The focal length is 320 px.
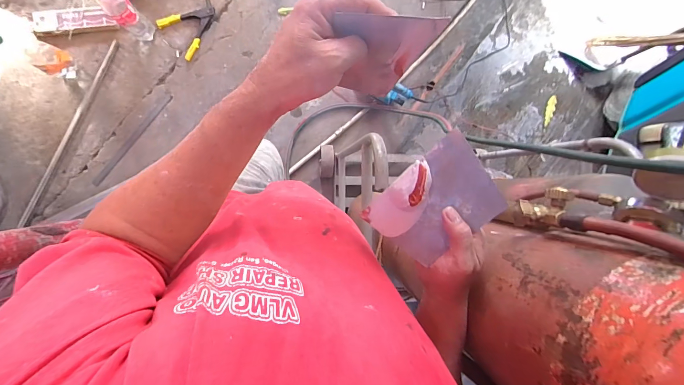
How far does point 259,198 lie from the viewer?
45.9 cm

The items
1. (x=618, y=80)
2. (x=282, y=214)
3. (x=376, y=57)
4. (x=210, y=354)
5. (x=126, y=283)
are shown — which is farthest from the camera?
(x=618, y=80)

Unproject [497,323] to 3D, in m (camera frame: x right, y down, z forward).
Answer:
(0.159, 0.134, 0.338)

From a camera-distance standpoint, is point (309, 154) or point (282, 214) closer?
point (282, 214)

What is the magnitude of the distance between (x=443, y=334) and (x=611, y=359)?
0.188 m

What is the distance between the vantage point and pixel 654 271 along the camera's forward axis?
0.250 meters

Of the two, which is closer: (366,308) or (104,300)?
(104,300)

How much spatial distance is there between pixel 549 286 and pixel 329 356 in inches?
8.47

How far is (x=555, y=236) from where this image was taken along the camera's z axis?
0.352 m

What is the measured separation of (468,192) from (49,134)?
175.8 centimetres

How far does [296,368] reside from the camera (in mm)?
189

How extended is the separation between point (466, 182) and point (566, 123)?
199.0cm

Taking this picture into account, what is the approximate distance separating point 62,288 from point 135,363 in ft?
0.336

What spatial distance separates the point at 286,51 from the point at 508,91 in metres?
1.830

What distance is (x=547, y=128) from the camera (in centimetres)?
185.0

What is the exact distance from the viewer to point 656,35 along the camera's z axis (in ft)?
5.695

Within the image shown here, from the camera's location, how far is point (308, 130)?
1515 millimetres

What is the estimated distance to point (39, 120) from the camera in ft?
4.422

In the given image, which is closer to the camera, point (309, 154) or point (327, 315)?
point (327, 315)

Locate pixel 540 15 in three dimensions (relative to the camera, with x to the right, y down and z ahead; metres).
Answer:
(1.184, -1.062, 1.933)

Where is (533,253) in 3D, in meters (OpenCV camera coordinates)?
(0.200, 0.064, 0.344)

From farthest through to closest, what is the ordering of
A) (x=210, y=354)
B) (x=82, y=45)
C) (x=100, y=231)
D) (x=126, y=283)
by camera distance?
(x=82, y=45), (x=100, y=231), (x=126, y=283), (x=210, y=354)

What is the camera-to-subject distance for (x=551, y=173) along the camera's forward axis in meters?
1.888
